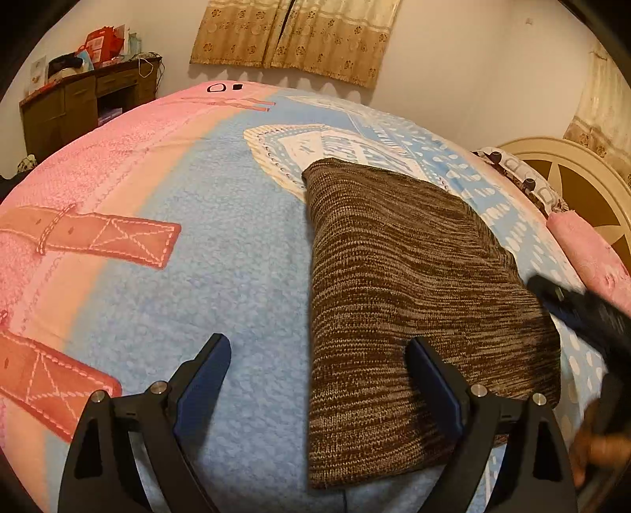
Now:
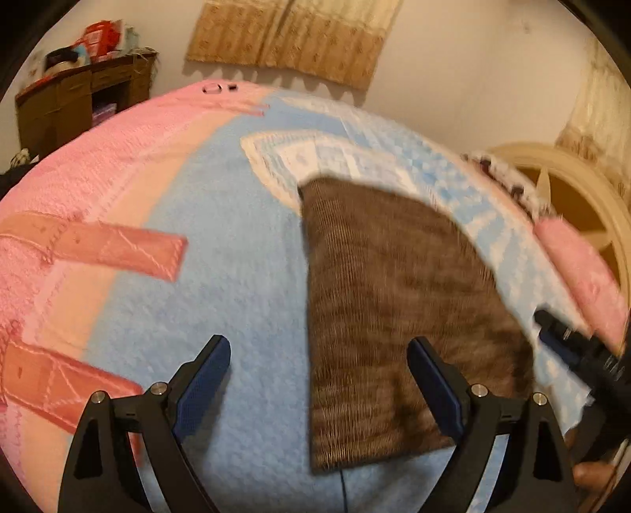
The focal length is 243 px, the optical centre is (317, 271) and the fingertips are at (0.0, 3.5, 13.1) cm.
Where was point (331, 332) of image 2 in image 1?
[334, 327]
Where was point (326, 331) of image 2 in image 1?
[328, 326]
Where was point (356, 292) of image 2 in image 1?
[363, 280]
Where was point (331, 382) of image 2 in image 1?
[332, 385]
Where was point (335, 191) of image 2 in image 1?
[341, 173]
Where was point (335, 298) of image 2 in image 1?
[340, 287]
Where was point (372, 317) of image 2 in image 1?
[383, 309]
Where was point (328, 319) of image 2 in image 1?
[331, 311]
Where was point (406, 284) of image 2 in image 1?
[421, 271]
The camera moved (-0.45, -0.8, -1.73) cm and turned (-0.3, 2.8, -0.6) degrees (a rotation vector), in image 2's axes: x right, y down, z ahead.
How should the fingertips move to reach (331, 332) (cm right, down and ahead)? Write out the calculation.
In image 1: (334, 327)
Lens distortion: small
With the camera's turn undone = (334, 327) rotated by (0.3, -2.8, 0.6) degrees = (322, 326)
Shift in x = 322 − 331 = -9 px, too small to triangulate
Depth ≈ 12.7 cm
Right of the camera = (x − centre x) × depth / focal length = (331 − 317) × 12.7 / 243 = 0.7 cm
Down from the camera = (y − centre y) × depth / focal length = (332 − 271) × 12.7 / 243 = 3.2 cm
Offset = (right, down, depth) − fingertips = (0.7, 3.2, 12.7) − (0.0, 3.5, 13.1) = (0.7, -0.3, -0.4) cm
Is that point where the fingertips would close? yes
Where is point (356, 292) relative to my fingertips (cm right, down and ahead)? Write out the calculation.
In image 1: (363, 280)
Lens distortion: small
With the camera's turn undone = (363, 280) rotated by (0.3, -2.8, 0.6) degrees = (351, 279)
Shift in y = 279 − 292 = -13 px
Pixels from centre = 279 − 271 = 8 px
Depth = (focal length × move down − pixels from centre × move ahead) / shift = (243 × (-0.8) − 8 × (-1.73)) / (-13) = (-194.4 − (-13.84)) / (-13) = -180.56 / (-13) = 13.9 cm
Right of the camera = (x − centre x) × depth / focal length = (356 − 317) × 13.9 / 243 = 2.2 cm
Down from the camera = (y − centre y) × depth / focal length = (292 − 271) × 13.9 / 243 = 1.2 cm
Offset = (right, down, depth) − fingertips = (2.2, 1.2, 13.9) − (0.0, 3.5, 13.1) = (2.2, -2.3, 0.8) cm
Is that point where the fingertips would close? no
